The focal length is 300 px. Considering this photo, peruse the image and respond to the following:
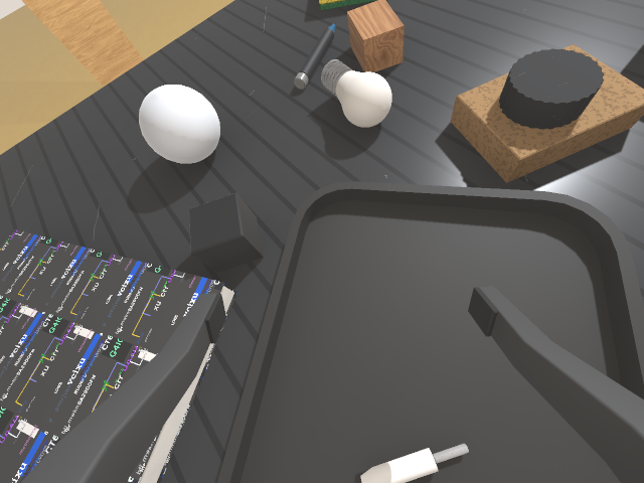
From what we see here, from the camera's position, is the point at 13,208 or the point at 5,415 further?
the point at 13,208

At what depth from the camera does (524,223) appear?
0.198 meters

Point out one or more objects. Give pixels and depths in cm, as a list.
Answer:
- plug (411, 466): 14.7 cm
- book (84, 343): 20.4 cm
- tray (412, 343): 18.0 cm
- ball (179, 124): 24.0 cm
- block (375, 35): 26.9 cm
- bulb (358, 93): 23.4 cm

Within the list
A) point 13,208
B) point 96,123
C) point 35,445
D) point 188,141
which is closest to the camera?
point 35,445

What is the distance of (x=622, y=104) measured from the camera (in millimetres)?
197

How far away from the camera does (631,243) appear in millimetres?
183

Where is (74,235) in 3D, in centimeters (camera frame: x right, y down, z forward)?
(-23.6, -0.5, 28.2)

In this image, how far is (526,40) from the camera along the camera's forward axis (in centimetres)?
27.6

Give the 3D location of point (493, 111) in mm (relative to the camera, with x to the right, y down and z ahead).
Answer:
(125, -95, 215)

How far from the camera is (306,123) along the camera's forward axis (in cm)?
28.7

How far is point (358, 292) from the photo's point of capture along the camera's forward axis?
0.201 meters

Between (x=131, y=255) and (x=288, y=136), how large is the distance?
0.177 metres

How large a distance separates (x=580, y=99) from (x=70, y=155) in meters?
0.475

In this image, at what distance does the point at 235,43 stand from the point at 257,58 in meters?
0.053

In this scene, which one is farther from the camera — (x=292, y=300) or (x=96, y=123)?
(x=96, y=123)

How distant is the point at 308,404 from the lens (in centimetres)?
17.7

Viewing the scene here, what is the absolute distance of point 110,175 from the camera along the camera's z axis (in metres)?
0.311

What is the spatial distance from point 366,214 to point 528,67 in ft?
0.477
